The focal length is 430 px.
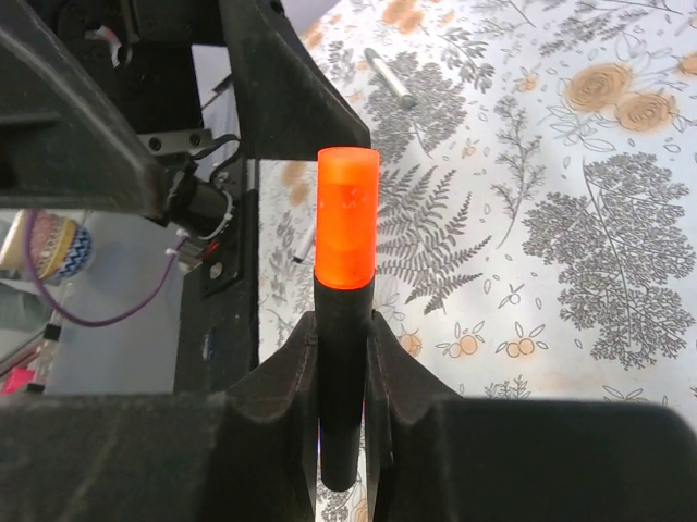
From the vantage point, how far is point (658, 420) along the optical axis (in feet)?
0.108

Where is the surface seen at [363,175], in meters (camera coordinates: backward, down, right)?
(-0.098, -0.021, 0.003)

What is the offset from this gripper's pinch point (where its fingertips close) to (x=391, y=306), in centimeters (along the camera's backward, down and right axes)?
(-17.8, 1.2, 3.4)

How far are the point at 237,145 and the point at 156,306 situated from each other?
24.7cm

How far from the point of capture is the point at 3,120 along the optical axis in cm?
11.0

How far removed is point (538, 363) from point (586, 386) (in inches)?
1.07

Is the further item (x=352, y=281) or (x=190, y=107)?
(x=190, y=107)

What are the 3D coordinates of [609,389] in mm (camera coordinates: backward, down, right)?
(-220, 65, 135)

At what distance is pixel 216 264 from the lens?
49.7cm

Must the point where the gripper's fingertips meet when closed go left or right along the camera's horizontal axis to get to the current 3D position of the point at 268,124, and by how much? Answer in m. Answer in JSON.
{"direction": "left", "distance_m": 0.034}

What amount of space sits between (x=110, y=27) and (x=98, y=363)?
568 mm

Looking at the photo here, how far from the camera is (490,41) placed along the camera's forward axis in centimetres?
37.1

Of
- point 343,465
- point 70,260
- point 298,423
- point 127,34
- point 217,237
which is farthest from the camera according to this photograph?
point 70,260

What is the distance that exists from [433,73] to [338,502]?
1.219ft

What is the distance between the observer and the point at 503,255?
0.286 m

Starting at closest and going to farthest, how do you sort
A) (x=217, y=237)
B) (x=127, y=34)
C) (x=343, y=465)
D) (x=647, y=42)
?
(x=343, y=465)
(x=127, y=34)
(x=647, y=42)
(x=217, y=237)

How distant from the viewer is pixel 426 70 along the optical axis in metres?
0.410

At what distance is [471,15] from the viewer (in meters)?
0.400

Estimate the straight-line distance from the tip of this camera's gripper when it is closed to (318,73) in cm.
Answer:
9.6

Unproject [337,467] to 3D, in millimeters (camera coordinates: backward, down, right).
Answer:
(-135, 64, -4)

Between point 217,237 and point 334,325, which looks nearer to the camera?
point 334,325

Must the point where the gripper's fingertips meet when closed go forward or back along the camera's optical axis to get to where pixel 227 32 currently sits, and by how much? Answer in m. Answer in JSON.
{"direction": "forward", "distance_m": 0.034}

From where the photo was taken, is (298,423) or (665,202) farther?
(665,202)

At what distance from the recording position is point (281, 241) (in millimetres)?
445

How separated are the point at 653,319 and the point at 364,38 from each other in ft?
1.416

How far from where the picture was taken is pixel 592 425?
0.107ft

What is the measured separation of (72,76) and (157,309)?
50.9cm
